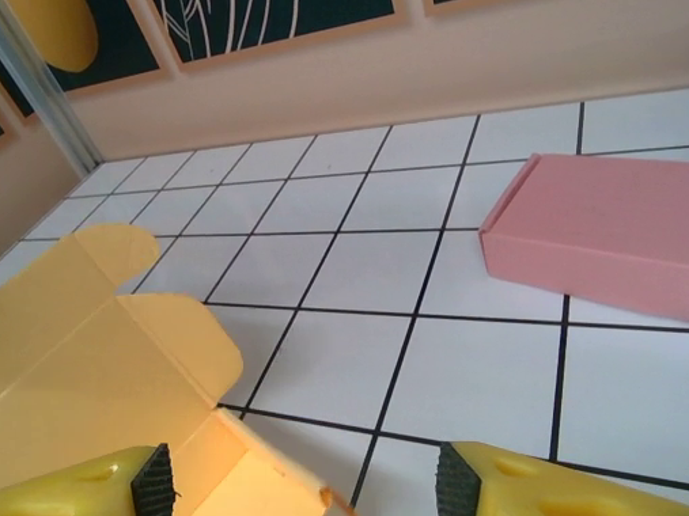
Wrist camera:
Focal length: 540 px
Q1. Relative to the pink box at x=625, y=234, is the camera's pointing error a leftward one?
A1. yes

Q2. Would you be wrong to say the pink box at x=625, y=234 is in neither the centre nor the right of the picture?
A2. yes

